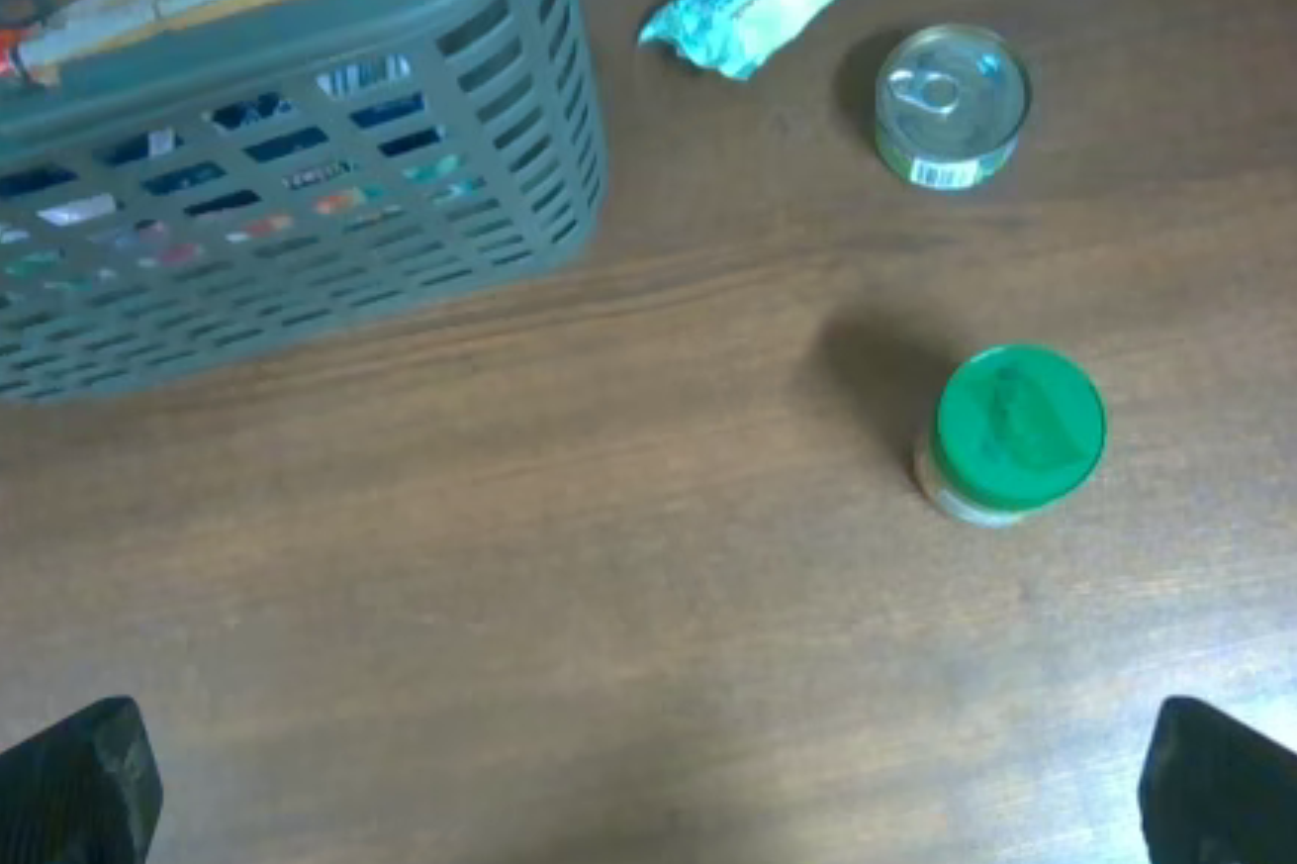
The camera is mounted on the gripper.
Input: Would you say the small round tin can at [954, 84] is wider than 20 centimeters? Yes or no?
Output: no
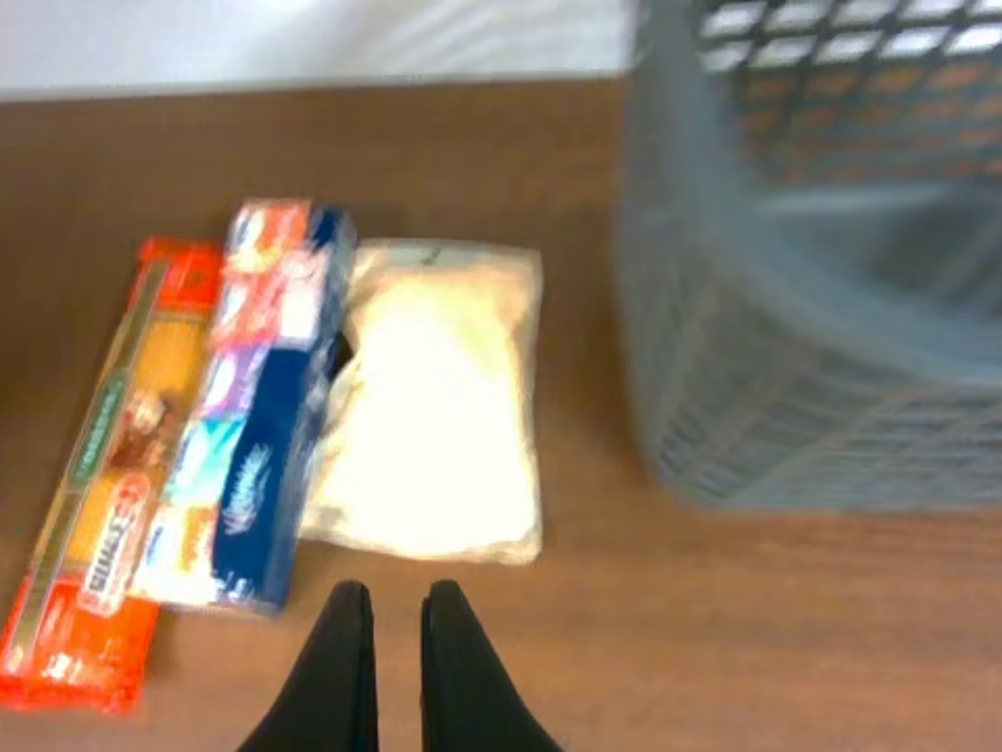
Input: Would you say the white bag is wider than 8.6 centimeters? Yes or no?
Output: yes
